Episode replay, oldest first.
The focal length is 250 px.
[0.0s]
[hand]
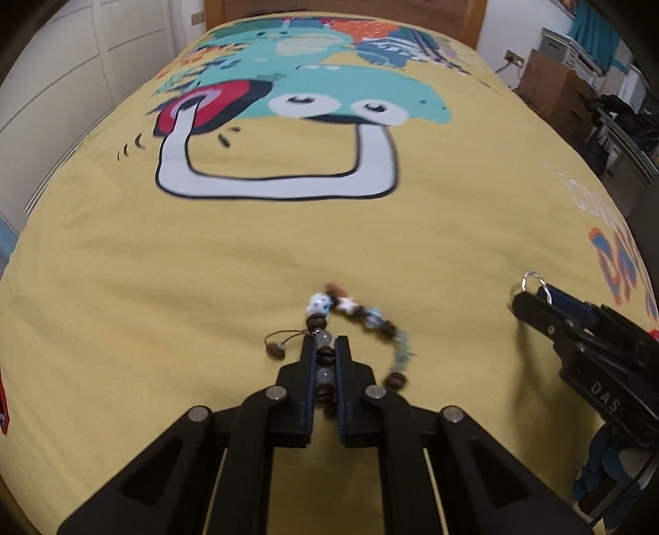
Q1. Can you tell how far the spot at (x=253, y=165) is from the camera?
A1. ~7.7 inches

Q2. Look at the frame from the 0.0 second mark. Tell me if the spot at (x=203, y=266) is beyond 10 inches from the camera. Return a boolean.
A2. False

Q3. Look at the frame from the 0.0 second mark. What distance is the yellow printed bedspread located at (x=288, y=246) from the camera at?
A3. ~6.2 inches

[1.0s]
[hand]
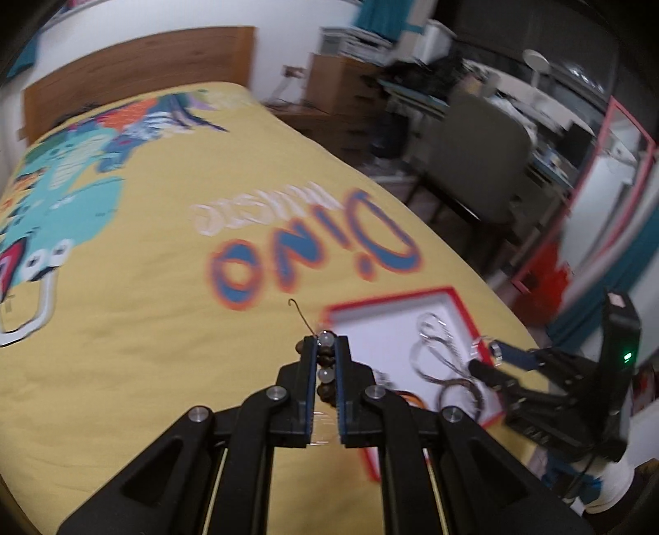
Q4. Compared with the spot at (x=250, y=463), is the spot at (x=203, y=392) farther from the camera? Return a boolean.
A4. True

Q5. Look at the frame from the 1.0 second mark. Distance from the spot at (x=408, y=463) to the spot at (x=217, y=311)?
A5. ~11.3 inches

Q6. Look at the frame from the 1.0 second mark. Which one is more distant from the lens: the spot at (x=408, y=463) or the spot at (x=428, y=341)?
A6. The spot at (x=428, y=341)

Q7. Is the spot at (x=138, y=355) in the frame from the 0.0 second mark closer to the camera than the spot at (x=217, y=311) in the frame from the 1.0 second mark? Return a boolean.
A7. True

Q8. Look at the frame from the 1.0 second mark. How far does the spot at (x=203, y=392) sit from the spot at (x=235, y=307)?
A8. ~4.5 inches

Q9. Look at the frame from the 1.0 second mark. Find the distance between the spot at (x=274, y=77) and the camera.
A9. ~52.3 inches

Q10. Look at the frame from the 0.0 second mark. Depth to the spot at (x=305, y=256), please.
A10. ~6.1 inches

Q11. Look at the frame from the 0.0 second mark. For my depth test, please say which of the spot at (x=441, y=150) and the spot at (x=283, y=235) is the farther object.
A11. The spot at (x=441, y=150)

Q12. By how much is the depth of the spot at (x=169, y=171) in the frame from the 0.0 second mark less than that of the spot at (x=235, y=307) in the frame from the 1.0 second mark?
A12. 3.9 inches

